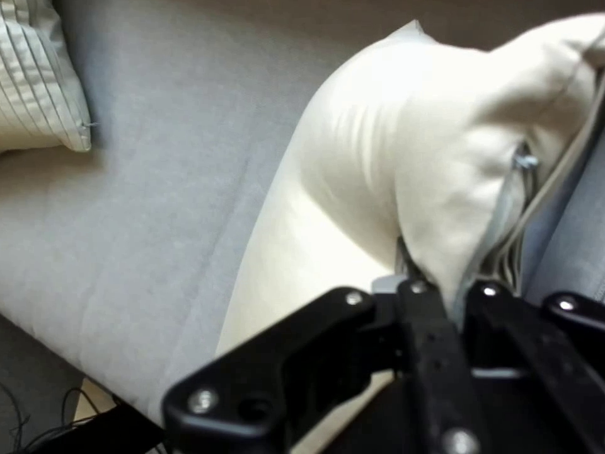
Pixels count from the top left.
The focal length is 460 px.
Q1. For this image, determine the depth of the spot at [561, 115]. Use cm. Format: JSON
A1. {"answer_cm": 11.9}

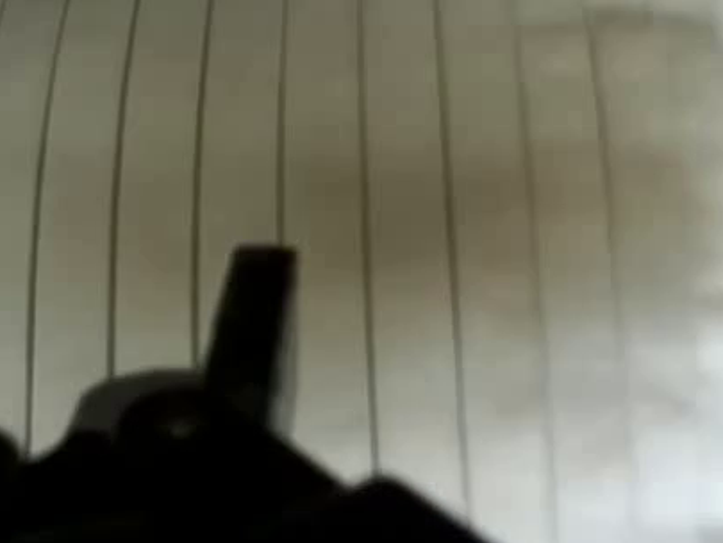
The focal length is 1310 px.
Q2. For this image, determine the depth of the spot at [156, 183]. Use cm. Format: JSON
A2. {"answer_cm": 22.3}

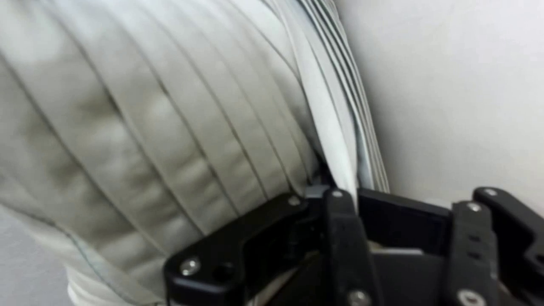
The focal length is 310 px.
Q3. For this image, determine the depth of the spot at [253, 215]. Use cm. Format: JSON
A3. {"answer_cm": 11.1}

